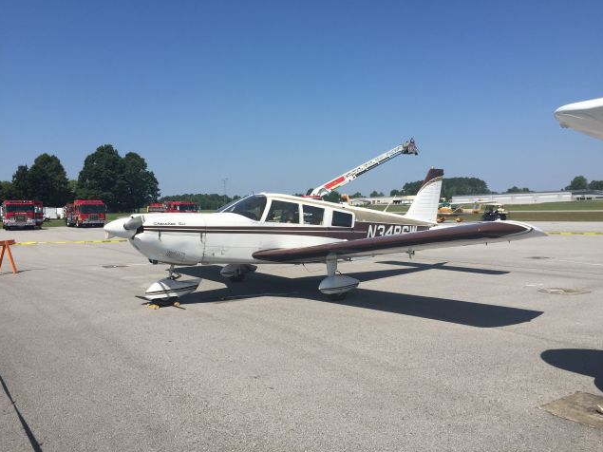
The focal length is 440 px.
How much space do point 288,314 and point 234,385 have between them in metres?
3.15

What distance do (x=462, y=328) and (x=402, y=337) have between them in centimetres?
115

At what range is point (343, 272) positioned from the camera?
515 inches

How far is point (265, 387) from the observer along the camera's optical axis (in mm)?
4417

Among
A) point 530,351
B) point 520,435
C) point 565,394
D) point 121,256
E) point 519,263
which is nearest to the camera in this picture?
point 520,435

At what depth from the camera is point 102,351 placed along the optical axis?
558cm

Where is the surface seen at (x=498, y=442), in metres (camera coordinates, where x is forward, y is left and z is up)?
(3.37, -1.50, -1.66)

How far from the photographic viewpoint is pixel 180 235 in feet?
26.6

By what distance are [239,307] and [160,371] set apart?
334 centimetres

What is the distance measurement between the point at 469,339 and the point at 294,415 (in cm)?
329

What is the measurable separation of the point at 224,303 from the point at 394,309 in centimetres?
322

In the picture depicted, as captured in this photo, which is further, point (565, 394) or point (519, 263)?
point (519, 263)

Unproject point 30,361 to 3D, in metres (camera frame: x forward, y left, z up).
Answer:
(5.24, 3.21, -1.61)

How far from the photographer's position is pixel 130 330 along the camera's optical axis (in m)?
6.58

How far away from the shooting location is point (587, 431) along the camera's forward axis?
352 cm

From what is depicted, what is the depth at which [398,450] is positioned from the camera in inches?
128

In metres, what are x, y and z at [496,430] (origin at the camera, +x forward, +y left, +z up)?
(3.57, -1.57, -1.65)

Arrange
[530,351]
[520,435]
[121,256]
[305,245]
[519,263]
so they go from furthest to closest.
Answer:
[121,256]
[519,263]
[305,245]
[530,351]
[520,435]

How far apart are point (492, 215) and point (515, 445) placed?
43256 mm

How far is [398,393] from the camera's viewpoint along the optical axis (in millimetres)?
4286

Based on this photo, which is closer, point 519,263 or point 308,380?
point 308,380

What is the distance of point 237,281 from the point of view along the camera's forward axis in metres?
11.0

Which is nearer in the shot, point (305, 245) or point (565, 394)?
point (565, 394)
